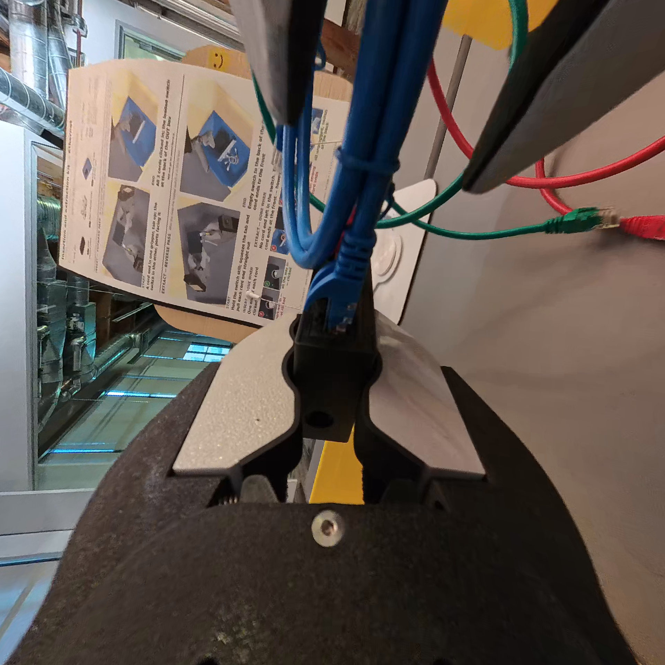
the black switch @ (x=333, y=388) depth (from camera): 0.1 meters.
Distance (the spot at (x=111, y=509), the spot at (x=27, y=126)): 3.8 meters.
far object the spot at (x=200, y=140) vs the spot at (x=111, y=509): The spot at (x=200, y=140).
the spot at (x=86, y=425) camera depth: 4.0 meters.
range to the spot at (x=27, y=126): 2.3 meters.
the spot at (x=47, y=44) rearward offset from the spot at (x=335, y=277): 2.3 meters.
the spot at (x=63, y=409) distance from viewpoint: 3.8 meters.
